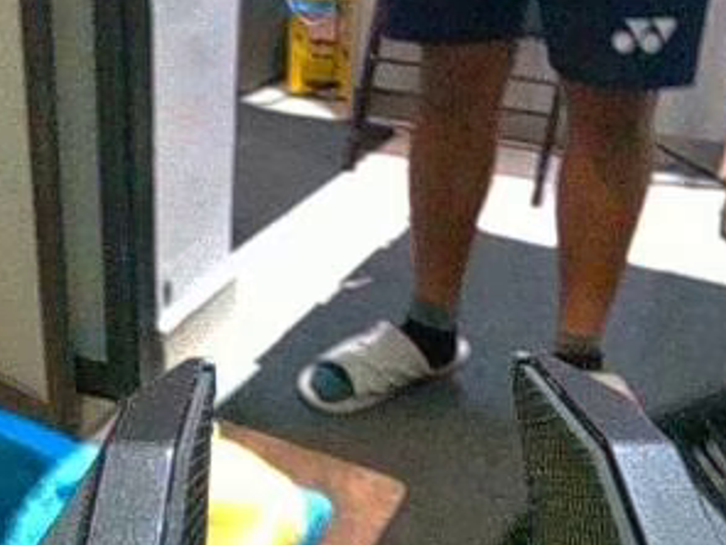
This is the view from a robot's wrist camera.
In camera coordinates, the point at (121, 367) has a depth of 1.32 meters.
The segment joining the point at (121, 367) and the point at (302, 396) has a length of 0.25 meters.
The distance from the camera to the point at (700, 543) is 0.08 meters.
When the point at (302, 396) and the point at (616, 533) are compared by distance to the camera, the closer is the point at (616, 533).
Looking at the point at (101, 94) and the point at (283, 354), the one further back is the point at (283, 354).
In camera coordinates, the point at (332, 313) has a depth of 1.63 meters.
